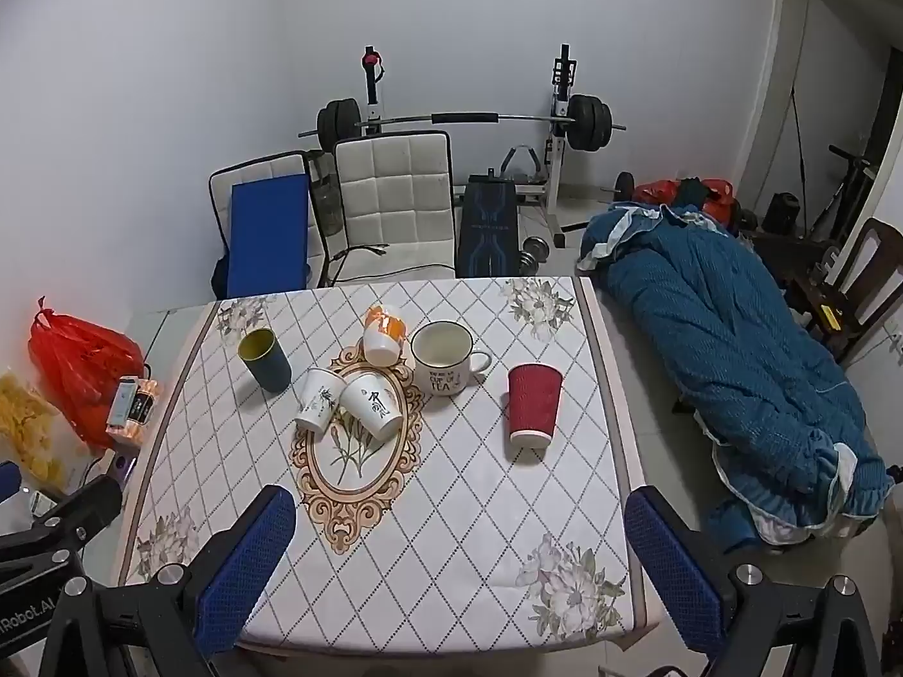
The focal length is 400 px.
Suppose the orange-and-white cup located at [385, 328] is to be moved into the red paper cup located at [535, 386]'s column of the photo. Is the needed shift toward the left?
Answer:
no
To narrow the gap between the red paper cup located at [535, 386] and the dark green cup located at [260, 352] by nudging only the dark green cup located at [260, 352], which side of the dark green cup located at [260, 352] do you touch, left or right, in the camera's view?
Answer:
left
